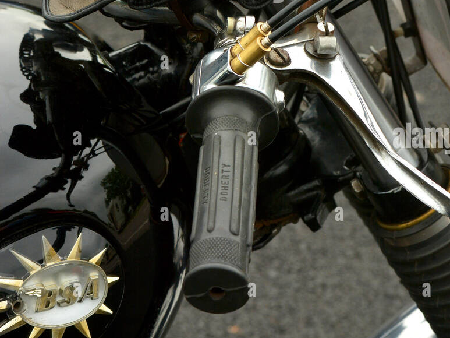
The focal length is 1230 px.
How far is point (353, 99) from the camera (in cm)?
66.1
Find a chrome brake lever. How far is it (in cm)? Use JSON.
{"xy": [373, 122], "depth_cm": 66.2}
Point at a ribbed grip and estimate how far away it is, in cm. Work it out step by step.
Position in the image: (223, 218)
Edges: (215, 312), (231, 116)
Span in pixels = sqrt((231 - 215)^2 + (312 - 116)^2) = 197 px
True span: about 9.6 cm
Depth = focal length * true span / span in pixels = 1230 * 9.6 / 197 = 59.9 cm
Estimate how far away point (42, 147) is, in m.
0.692
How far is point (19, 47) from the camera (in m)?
0.732
